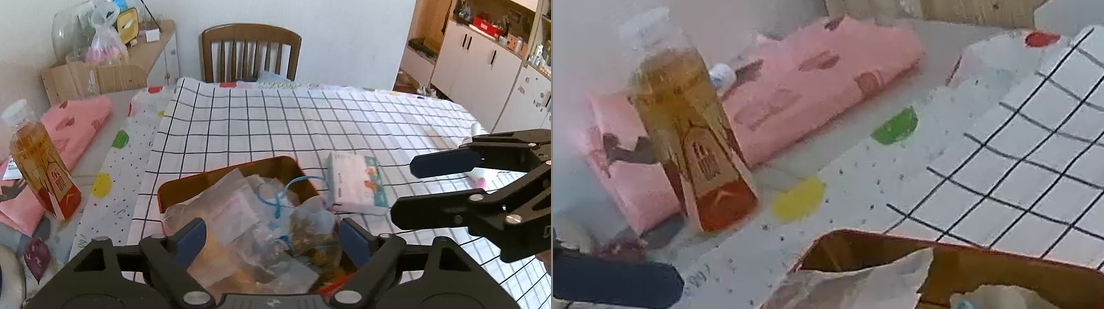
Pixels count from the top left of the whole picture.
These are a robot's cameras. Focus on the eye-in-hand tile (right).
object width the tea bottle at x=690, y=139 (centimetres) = 6.5
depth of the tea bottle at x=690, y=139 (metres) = 0.507
